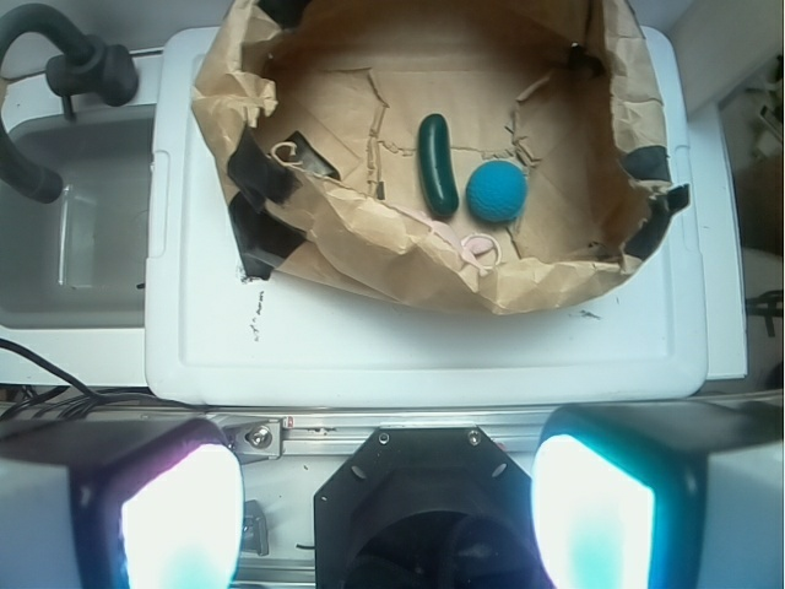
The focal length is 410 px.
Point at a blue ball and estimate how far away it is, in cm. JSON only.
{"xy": [497, 187], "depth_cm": 27.5}
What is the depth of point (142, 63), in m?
0.33
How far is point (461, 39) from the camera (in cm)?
29.9
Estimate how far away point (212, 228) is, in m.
0.31
